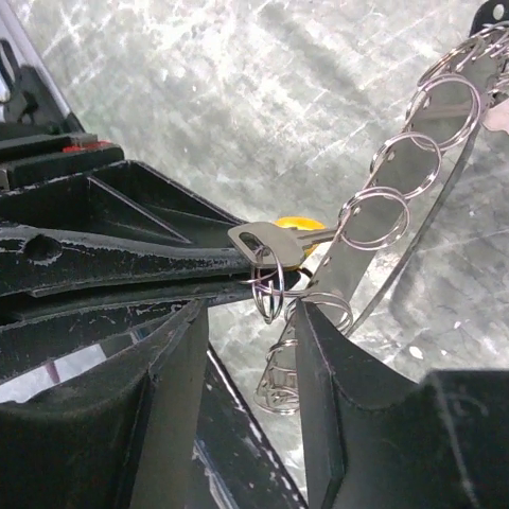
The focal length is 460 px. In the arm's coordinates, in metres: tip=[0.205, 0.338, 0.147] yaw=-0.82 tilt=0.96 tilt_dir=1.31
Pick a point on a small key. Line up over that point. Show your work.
Small key: at (507, 117)
Going straight down, the gripper lands at: (406, 267)
Gap right in the image ~ 0.048 m
Gap up in the image ~ 0.076 m
Image right, in the arm's axes = (cos(yaw), sin(yaw)) = (cos(-0.82), sin(-0.82)) = (0.682, -0.731)
Image up, in the arm's axes = (-sin(yaw), cos(yaw)) = (0.731, 0.682)
Move = gap right * image right + gap up * image up = 0.048 * (0.682, -0.731) + 0.076 * (0.731, 0.682) = (0.088, 0.017) m
Target = tip + move = (0.205, 0.338) + (0.088, 0.017) = (0.293, 0.355) m
Length of the move = sqrt(0.088**2 + 0.017**2) = 0.090 m
Lined up before the move (within 0.02 m)? 0.090 >= 0.02, so no
